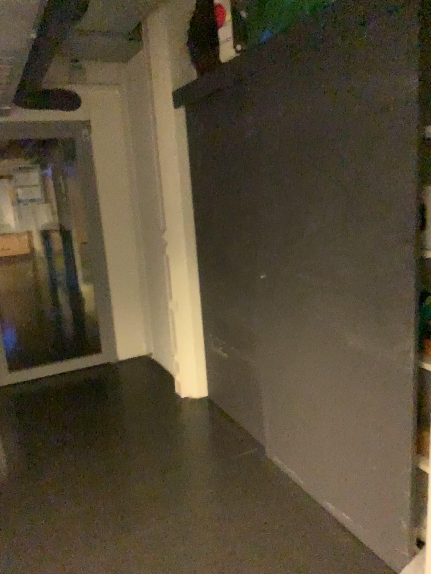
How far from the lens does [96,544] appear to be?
211 cm

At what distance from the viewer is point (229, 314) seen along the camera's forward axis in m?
2.99

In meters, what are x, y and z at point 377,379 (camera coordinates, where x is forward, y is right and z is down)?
(1.79, 0.61, 0.37)

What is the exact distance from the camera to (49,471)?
269 centimetres

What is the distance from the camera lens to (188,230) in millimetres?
3223

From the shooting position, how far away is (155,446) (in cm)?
287

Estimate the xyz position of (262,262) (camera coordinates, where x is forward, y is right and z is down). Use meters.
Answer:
(2.48, 0.25, -0.09)

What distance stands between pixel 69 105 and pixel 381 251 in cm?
296

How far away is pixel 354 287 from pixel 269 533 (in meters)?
1.16

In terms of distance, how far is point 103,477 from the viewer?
2.59 meters

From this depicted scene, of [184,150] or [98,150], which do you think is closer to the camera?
[184,150]

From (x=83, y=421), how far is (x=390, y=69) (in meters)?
2.76

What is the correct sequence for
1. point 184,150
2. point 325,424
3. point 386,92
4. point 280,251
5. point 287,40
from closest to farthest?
point 386,92
point 287,40
point 325,424
point 280,251
point 184,150

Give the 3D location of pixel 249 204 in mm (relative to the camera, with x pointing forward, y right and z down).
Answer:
(2516, 181, -401)

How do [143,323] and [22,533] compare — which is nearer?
[22,533]

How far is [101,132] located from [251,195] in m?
2.07

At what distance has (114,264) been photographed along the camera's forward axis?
166 inches

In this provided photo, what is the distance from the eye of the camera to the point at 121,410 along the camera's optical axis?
337 centimetres

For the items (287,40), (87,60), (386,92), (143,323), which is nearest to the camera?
(386,92)

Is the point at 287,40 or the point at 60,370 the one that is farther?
the point at 60,370

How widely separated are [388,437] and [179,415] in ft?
5.73

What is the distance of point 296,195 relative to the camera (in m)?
2.09

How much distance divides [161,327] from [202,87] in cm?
203
